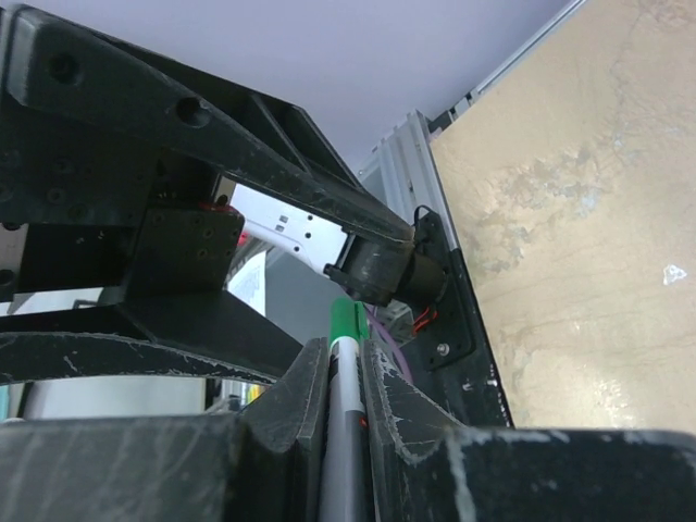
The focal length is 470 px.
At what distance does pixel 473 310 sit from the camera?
517mm

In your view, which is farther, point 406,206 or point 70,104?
point 406,206

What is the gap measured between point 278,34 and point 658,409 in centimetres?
56.9

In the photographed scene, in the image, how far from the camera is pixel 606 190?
44.3cm

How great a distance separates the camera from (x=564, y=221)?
1.535 feet

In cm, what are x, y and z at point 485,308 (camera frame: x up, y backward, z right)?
(-5.2, -51.0, 15.0)

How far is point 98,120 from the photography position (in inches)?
5.06

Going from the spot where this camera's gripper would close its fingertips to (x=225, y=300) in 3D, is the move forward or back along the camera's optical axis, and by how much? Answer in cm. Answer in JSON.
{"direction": "forward", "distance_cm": 6.3}

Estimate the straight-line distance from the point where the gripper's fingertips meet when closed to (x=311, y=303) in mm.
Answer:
641

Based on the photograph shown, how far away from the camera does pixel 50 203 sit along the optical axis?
0.483 ft

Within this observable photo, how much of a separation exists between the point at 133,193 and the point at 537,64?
1.778 ft

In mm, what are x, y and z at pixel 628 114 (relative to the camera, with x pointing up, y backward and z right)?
(141, -450, 271)

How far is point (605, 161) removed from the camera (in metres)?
0.45

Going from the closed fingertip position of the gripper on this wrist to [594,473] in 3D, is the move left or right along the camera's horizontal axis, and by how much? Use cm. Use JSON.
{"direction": "right", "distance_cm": 1.6}

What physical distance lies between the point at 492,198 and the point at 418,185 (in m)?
0.13

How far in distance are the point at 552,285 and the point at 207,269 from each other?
36.1 cm

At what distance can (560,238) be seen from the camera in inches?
18.36

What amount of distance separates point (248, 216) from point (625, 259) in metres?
0.35

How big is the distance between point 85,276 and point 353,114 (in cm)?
58.4

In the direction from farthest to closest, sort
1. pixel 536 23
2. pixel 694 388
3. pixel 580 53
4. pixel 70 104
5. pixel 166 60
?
pixel 536 23
pixel 580 53
pixel 694 388
pixel 166 60
pixel 70 104

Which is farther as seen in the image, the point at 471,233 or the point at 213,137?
the point at 471,233

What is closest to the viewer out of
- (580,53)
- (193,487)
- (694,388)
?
(193,487)

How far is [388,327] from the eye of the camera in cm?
61.0

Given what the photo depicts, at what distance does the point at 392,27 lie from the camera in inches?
23.79

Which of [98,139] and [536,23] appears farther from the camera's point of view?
[536,23]

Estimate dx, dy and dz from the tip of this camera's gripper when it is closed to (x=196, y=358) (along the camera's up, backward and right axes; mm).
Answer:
(-7, -21, -54)

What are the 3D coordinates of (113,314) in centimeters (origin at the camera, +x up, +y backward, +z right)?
(-2.0, -17.1, -8.5)
